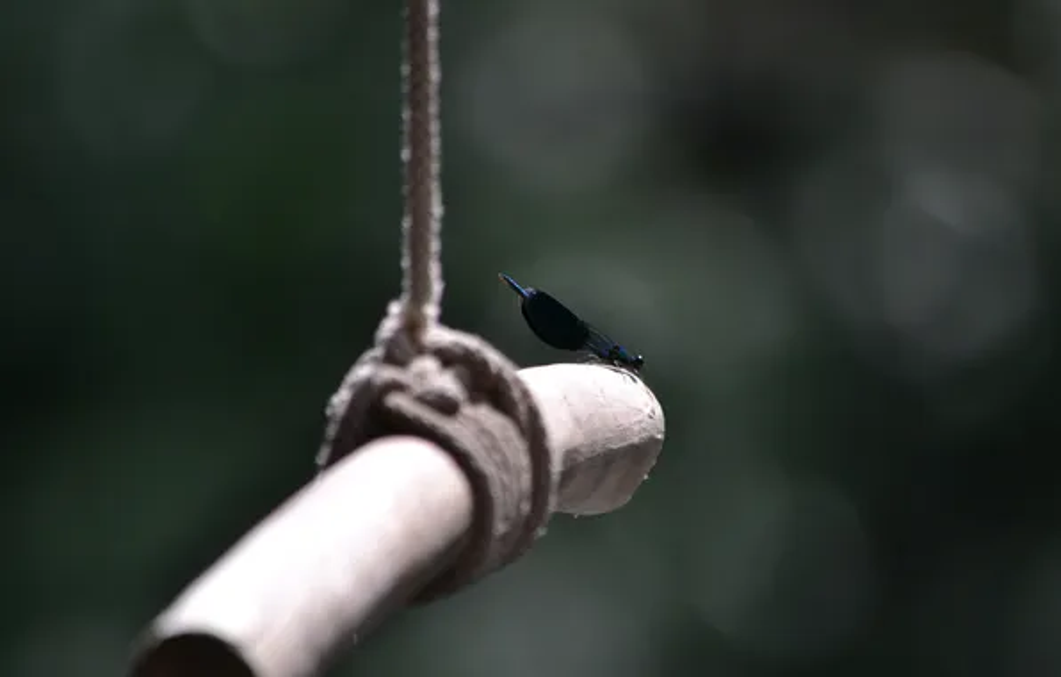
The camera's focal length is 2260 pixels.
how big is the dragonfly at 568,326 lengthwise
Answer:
4.8 centimeters
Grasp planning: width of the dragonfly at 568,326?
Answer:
1.0 centimeters
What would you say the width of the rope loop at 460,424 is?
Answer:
5.9 centimeters
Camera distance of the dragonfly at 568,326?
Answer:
64.9 centimeters
